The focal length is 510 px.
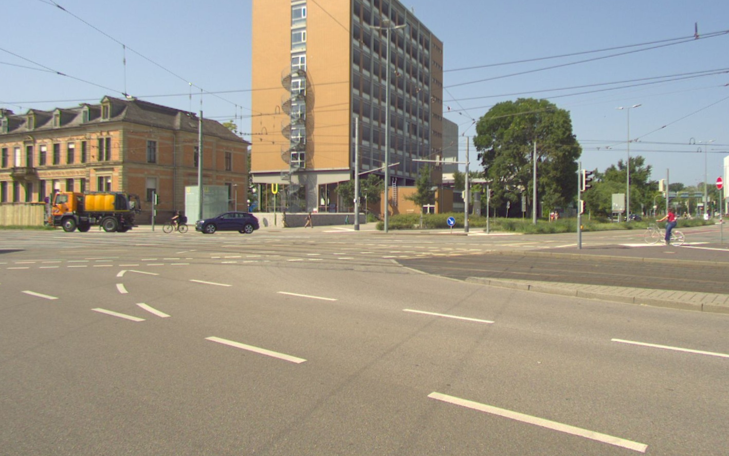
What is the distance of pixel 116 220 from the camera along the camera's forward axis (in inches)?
1595

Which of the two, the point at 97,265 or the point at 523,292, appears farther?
the point at 97,265

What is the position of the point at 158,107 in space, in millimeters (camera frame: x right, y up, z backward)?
(-24990, 14149, -62241)

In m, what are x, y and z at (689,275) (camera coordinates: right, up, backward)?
(8.34, -1.19, -13.01)

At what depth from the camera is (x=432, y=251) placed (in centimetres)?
2138

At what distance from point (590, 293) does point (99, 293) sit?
9049 millimetres

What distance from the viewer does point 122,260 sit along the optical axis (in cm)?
1766

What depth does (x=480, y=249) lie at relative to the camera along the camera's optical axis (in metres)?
22.4

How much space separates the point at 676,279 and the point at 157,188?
56.6 meters

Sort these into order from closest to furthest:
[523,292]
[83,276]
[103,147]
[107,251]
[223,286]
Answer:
[523,292]
[223,286]
[83,276]
[107,251]
[103,147]

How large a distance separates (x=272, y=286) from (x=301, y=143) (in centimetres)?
6768

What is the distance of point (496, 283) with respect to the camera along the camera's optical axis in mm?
10804

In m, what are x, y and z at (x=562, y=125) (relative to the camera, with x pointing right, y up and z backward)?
(29.91, 14.99, -75.99)

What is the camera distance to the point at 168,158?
199 ft

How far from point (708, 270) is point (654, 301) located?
7.61 metres

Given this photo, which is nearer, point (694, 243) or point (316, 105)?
point (694, 243)

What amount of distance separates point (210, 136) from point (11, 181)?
79.3ft

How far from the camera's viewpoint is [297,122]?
76.1m

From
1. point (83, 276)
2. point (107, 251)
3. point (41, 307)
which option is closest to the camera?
point (41, 307)

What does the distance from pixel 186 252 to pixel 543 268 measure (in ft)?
45.3

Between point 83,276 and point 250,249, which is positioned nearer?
point 83,276

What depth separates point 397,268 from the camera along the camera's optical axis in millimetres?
14736

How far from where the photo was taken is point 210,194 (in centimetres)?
5422
